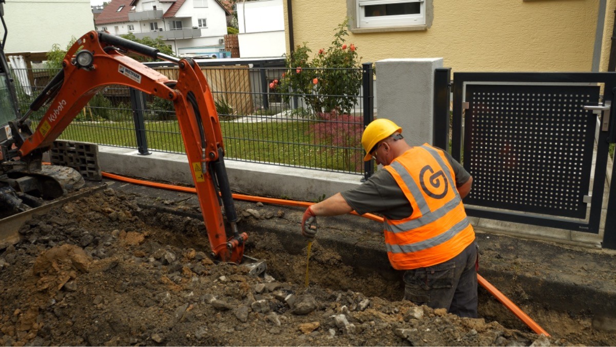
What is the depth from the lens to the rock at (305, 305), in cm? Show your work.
Edges: (293, 313), (312, 295)
Physical size parallel to the image plane: about 21.0 cm
Size in pixels = sqrt((312 - 293)^2 + (313 - 295)^2) = 26 px
Focal length: about 510 px
Distance from the camera = focal length * physical size / size in pixels = 510 * 21.0 / 26 = 411.9 cm
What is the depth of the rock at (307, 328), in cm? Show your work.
Edges: (298, 328), (319, 326)
Physical size parallel to the image plane: about 16.0 cm
Size in pixels = sqrt((319 - 298)^2 + (328 - 326)^2) = 21 px
Distance from the camera = focal length * physical size / size in pixels = 510 * 16.0 / 21 = 388.6 cm
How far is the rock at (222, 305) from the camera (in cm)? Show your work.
Edges: (210, 303), (232, 307)
Physical size parallel to the image plane: about 17.3 cm
Size in pixels = sqrt((232 - 210)^2 + (307 - 303)^2) = 22 px
Distance from the camera = focal length * physical size / size in pixels = 510 * 17.3 / 22 = 401.0 cm
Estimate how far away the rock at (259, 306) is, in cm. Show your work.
Edges: (250, 306), (269, 306)
Physical size parallel to the image plane: about 15.1 cm
Size in pixels = 269 - 250 = 19 px
Distance from the camera = focal length * physical size / size in pixels = 510 * 15.1 / 19 = 405.3 cm
